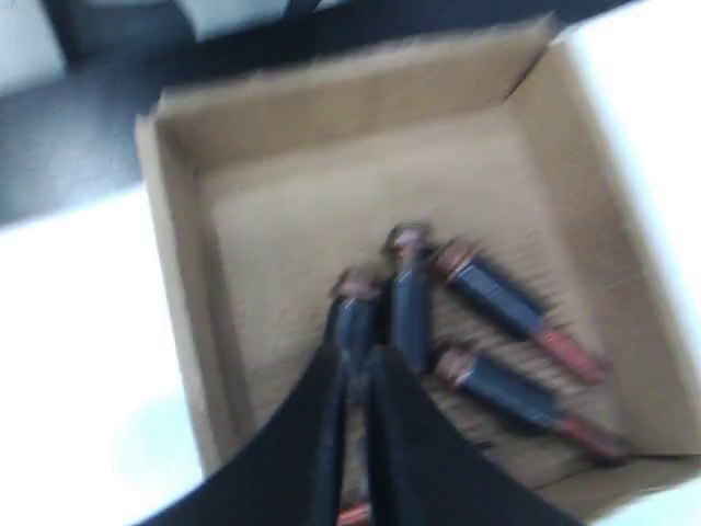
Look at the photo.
Question: Depth of the spot at pixel (57, 505) from the viewer?
[A] 9.9 centimetres
[B] 18.3 centimetres
Answer: [B] 18.3 centimetres

Question: The spot at pixel (341, 39) is how far from the camera?
[A] 7.4 centimetres
[B] 24.2 centimetres
[C] 13.4 centimetres
[D] 4.1 centimetres
Answer: [B] 24.2 centimetres

Question: What is the distance between the camera and the spot at pixel (312, 140)?
[A] 10.2 centimetres
[B] 14.9 centimetres
[C] 21.6 centimetres
Answer: [C] 21.6 centimetres

Question: At what distance from the camera does the spot at pixel (43, 228) appear?
[A] 70.8 centimetres
[B] 47.0 centimetres
[C] 20.8 centimetres
[D] 31.3 centimetres
Answer: [C] 20.8 centimetres

